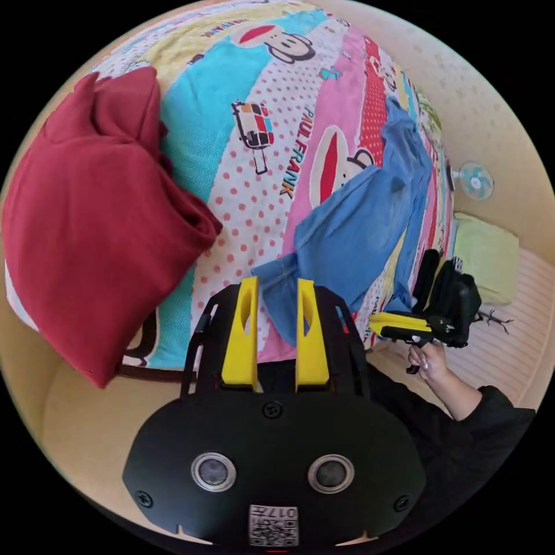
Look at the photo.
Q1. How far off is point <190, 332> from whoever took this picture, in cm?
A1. 17.6 centimetres.

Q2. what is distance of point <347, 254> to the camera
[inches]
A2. 10.5 inches.

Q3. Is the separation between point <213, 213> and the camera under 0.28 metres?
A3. Yes.

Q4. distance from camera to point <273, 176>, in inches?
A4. 7.2 inches.

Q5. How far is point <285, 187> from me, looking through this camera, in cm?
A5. 19.7 centimetres.

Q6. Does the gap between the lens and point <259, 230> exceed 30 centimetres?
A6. No.

